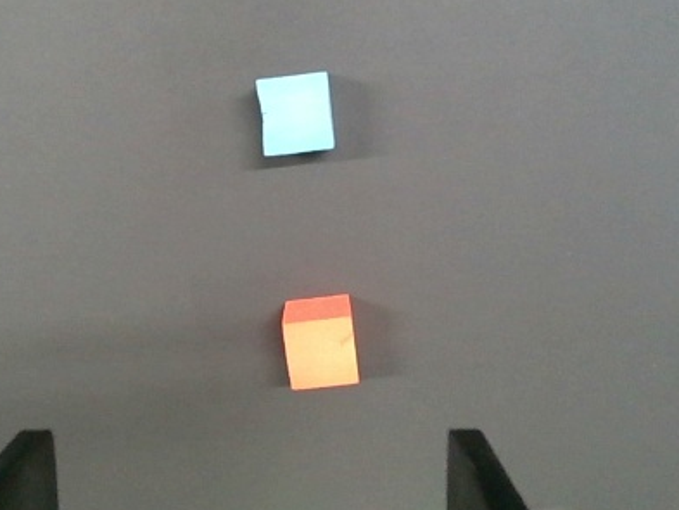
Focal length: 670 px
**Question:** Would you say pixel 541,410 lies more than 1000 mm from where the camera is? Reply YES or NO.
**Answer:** NO

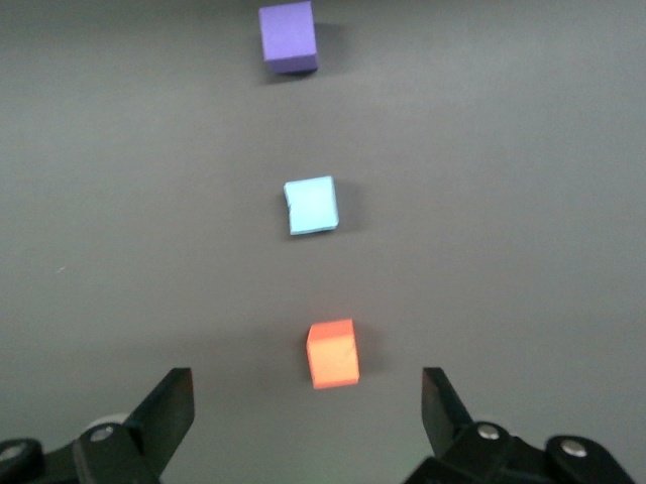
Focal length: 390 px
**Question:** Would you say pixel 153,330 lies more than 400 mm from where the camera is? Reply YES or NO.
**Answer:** YES

